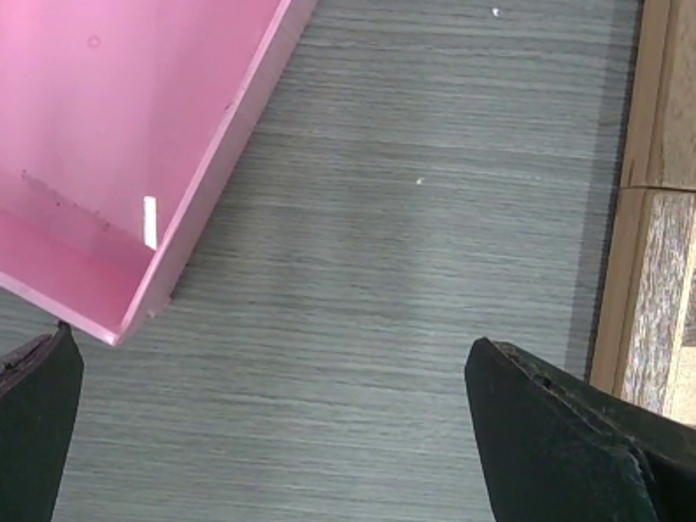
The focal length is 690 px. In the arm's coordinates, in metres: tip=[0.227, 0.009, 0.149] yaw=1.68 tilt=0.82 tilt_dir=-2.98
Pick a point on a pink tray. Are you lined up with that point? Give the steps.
Pink tray: at (20, 48)
Where the gripper would land if lowered straight down: (298, 294)
Error right in the image ≈ -0.113 m
Error up in the image ≈ 0.100 m
Image right, in the arm's axes = (cos(yaw), sin(yaw)) = (cos(1.68), sin(1.68)) = (-0.109, 0.994)
Image up, in the arm's axes = (-sin(yaw), cos(yaw)) = (-0.994, -0.109)
Move = error right × image right + error up × image up = -0.113 × (-0.109, 0.994) + 0.100 × (-0.994, -0.109) = (-0.087, -0.123) m
Goal = tip + move = (0.227, 0.009) + (-0.087, -0.123) = (0.140, -0.114) m
Distance to move = √((-0.087)² + (-0.123)²) = 0.151 m
Lined up (within 0.02 m)? 0.151 ≥ 0.02, so no
